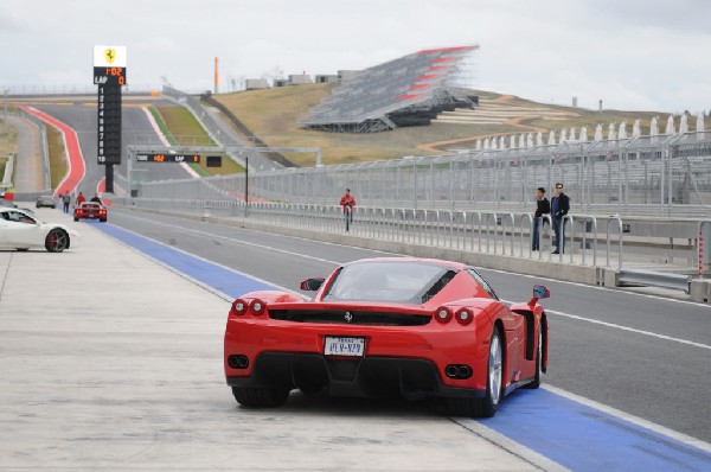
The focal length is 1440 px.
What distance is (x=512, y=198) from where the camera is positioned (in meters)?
43.8

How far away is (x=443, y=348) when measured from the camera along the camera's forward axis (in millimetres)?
9555

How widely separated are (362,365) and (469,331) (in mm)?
757

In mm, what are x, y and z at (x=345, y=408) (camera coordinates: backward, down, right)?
(-10445, 1250, -73)

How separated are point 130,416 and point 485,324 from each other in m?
2.46

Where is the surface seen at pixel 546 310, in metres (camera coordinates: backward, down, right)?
(-20.92, 1.08, 2.78)

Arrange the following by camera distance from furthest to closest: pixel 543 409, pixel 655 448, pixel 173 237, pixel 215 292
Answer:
pixel 173 237
pixel 215 292
pixel 543 409
pixel 655 448

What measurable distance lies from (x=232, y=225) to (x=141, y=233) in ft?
54.0

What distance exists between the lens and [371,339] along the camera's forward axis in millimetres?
9617

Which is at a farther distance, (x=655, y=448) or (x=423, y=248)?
(x=423, y=248)

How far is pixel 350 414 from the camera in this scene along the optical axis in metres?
10.1

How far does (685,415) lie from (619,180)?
25.4m

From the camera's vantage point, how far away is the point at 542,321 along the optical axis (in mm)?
12352

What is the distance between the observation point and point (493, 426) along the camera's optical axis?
9812 millimetres

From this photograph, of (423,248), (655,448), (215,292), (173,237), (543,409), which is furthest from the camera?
(173,237)

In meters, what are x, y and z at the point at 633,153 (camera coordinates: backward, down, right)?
(-34.38, -1.96, 6.63)

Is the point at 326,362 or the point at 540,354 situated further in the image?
the point at 540,354

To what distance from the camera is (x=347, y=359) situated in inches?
383

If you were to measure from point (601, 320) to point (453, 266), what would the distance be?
28.5 ft

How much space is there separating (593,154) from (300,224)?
2563cm

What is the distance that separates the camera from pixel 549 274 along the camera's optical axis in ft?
99.8

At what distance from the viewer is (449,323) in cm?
966

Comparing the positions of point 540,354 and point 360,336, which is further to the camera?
point 540,354
